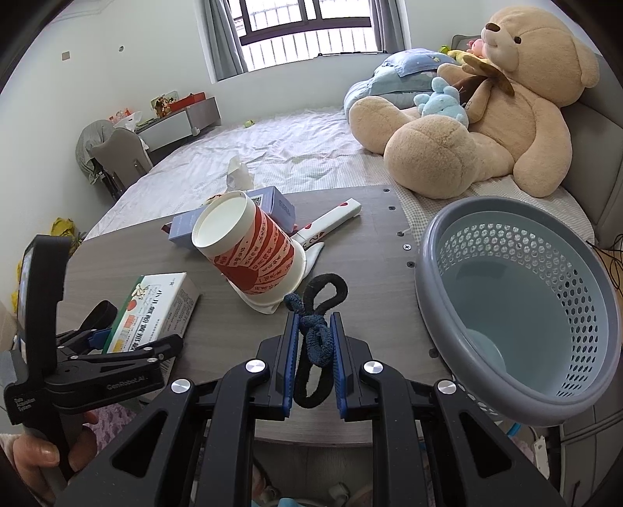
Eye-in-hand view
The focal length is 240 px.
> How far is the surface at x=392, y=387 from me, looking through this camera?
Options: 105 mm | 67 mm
67 mm
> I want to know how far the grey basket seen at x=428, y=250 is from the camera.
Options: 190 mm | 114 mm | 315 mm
190 mm
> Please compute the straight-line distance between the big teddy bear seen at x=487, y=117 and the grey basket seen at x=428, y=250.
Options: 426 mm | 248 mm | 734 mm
734 mm
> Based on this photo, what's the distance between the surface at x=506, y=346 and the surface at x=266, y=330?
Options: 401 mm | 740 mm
401 mm
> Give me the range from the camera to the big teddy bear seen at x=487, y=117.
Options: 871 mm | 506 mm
506 mm
